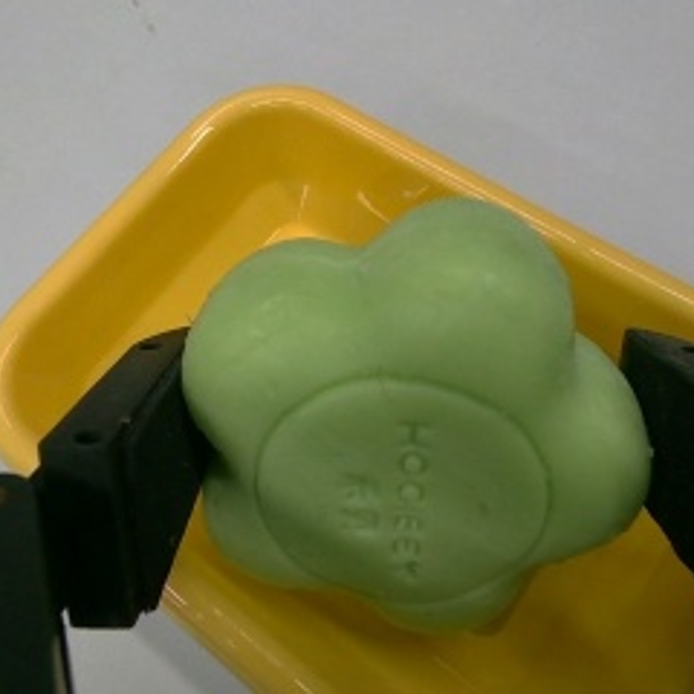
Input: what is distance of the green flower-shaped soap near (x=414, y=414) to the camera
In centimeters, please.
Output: It's 6.8 cm away.
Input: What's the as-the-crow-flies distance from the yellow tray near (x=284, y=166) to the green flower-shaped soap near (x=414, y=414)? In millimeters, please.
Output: Approximately 90 mm.
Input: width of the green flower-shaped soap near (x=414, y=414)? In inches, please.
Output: 2.1 in
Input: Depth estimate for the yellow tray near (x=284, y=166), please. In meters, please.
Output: I'd estimate 0.141 m.
